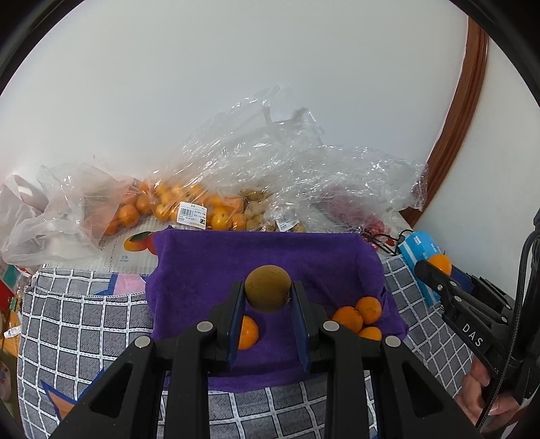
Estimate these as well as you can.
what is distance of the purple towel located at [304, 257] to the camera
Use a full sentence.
The z-distance from the camera to the purple towel located at [304, 257] is 13 in.
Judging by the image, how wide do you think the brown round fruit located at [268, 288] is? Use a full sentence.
The breadth of the brown round fruit located at [268, 288] is about 1 in.
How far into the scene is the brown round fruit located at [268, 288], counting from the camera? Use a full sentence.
The distance between the lens and the brown round fruit located at [268, 288] is 4 in.
